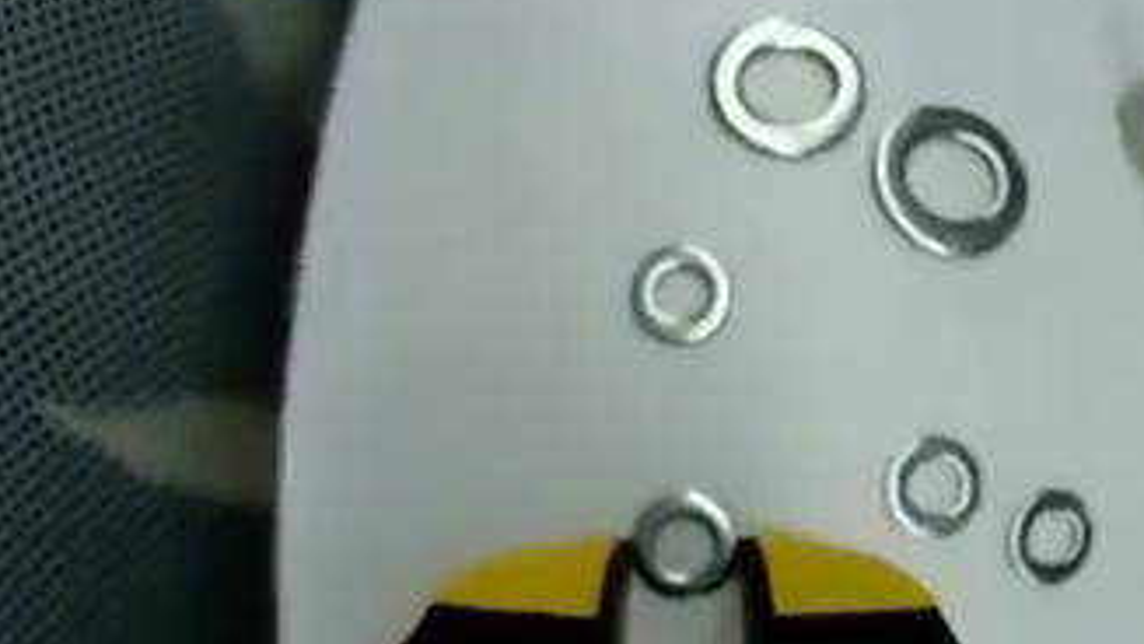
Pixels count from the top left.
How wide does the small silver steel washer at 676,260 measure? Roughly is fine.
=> It's about 2 centimetres across.
